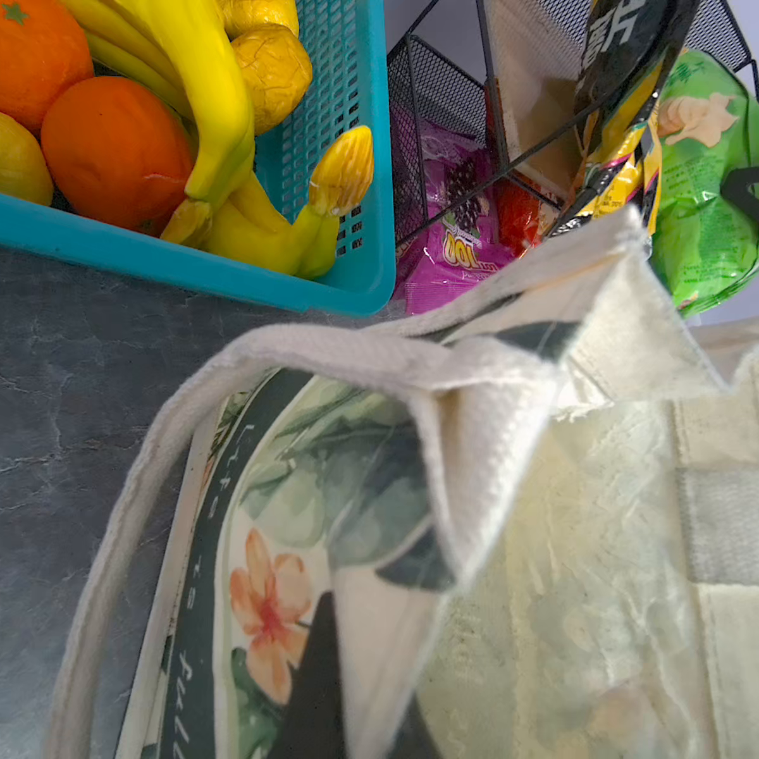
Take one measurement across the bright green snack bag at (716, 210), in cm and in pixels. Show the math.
Real size ≈ 16.4 cm
Edges: (713, 307), (721, 65)
Apparent size = √((721 − 713)² + (307 − 65)²) = 242 px
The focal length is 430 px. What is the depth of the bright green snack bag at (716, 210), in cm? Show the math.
Depth = focal length × real size / apparent size = 430 × 16.4 / 242 = 29.1 cm
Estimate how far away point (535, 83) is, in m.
0.288
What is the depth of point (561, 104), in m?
0.307
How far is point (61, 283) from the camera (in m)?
0.249
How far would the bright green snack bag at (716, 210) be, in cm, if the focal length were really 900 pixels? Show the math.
Depth = focal length × real size / apparent size = 900 × 16.4 / 242 = 61.0 cm
